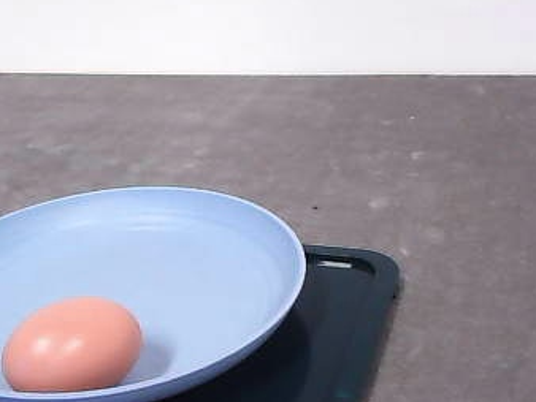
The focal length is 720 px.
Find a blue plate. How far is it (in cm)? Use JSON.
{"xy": [203, 263], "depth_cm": 39.6}
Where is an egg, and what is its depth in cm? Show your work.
Position in the image: (76, 344)
Endpoints: (7, 344), (141, 344)
Span in the image = 141 - 7 = 134 px
Physical span ≈ 5.5 cm
Depth = focal length × physical span / span in the image = 720 × 5.5 / 134 = 29.6 cm
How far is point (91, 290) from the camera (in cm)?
38.8
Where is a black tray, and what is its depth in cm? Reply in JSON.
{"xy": [290, 399], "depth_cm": 30.4}
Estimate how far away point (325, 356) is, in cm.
32.8
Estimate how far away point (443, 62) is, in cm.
67.8
